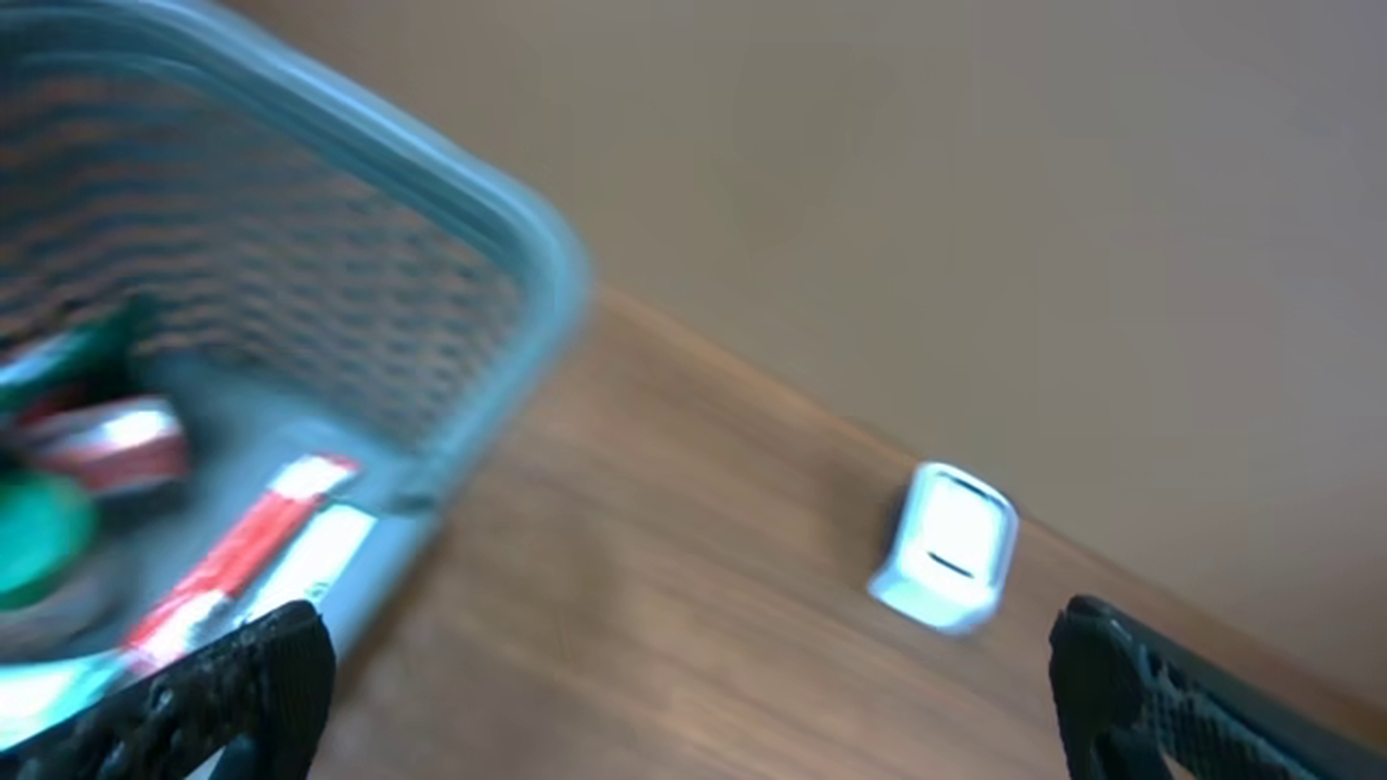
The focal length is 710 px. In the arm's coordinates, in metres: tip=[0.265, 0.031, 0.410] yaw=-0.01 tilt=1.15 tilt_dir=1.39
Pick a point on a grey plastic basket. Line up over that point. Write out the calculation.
Grey plastic basket: pixel (363, 274)
Going straight down, the gripper lands: below the picture
Gap right in the picture ≈ -0.115 m
Gap up in the picture ≈ 0.277 m
Picture right, in the arm's axes = (cos(yaw), sin(yaw)) = (cos(-0.01), sin(-0.01)) = (1.000, -0.010)
Picture up, in the arm's axes = (-sin(yaw), cos(yaw)) = (0.010, 1.000)
Move = gap right × picture right + gap up × picture up = -0.115 × (1.000, -0.010) + 0.277 × (0.010, 1.000) = (-0.112, 0.278) m
Goal = tip + move = (0.265, 0.031) + (-0.112, 0.278) = (0.153, 0.309) m
Distance to move = √((-0.112)² + 0.278²) = 0.300 m
Already lined up (within 0.02 m)? 0.300 ≥ 0.02, so no
